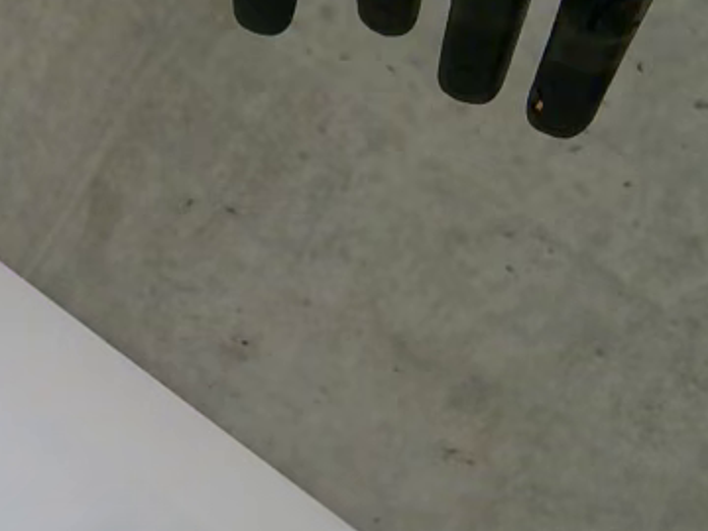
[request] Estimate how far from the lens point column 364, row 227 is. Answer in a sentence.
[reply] Point column 364, row 227 has a depth from the camera of 26.5 inches.
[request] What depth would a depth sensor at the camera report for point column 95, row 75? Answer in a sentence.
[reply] Measured from the camera, point column 95, row 75 is 27.2 inches away.
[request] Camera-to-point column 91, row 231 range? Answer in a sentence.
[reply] The photo places point column 91, row 231 at a depth of 27.5 inches.
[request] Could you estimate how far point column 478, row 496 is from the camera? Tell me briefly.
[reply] Point column 478, row 496 is at a depth of 26.7 inches.
